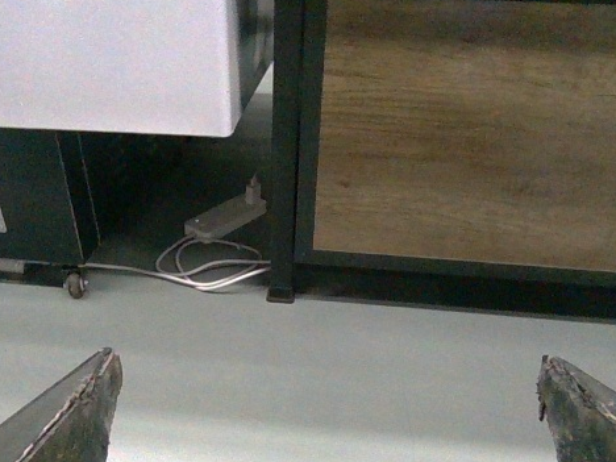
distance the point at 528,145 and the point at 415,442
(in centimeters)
46.9
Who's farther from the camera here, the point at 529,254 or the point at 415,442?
point at 529,254
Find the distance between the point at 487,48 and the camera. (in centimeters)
74.6
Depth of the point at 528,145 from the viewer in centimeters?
80.8
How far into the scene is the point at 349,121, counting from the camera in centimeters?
80.6
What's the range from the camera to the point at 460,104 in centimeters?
78.3
